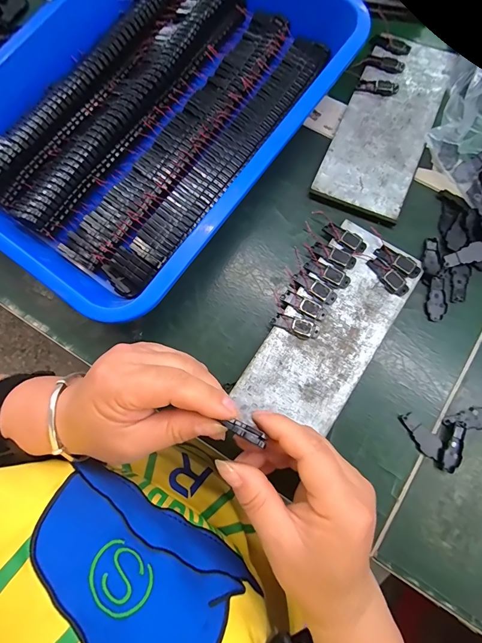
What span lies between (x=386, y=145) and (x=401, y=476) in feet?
0.939

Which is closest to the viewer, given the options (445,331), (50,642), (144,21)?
(50,642)

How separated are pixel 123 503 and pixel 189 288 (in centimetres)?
16.9

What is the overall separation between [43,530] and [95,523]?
29 millimetres

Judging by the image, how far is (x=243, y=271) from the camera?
29.3 cm

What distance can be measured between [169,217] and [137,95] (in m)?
0.112

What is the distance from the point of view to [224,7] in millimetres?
322

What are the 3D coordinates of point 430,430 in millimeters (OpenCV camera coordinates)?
(148, 85, 260)

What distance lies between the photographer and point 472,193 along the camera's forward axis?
0.296 m

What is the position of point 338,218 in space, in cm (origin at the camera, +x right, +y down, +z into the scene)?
(8.7, -9.2, 29.8)

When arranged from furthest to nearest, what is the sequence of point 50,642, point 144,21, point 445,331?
point 144,21, point 445,331, point 50,642

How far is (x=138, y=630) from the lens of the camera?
17.8 centimetres

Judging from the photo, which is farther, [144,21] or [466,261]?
[144,21]

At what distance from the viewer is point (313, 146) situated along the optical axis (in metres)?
0.318

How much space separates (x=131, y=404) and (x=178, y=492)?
14.6cm

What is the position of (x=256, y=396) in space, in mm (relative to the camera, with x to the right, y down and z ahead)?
(12, 59, 262)

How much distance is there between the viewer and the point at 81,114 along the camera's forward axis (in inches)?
12.40

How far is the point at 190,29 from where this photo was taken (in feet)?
1.018

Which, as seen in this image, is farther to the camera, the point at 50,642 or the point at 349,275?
the point at 349,275

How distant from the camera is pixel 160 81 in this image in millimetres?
300

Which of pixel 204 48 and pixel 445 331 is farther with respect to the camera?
pixel 204 48

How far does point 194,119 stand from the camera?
0.306 metres

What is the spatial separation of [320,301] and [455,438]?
147mm
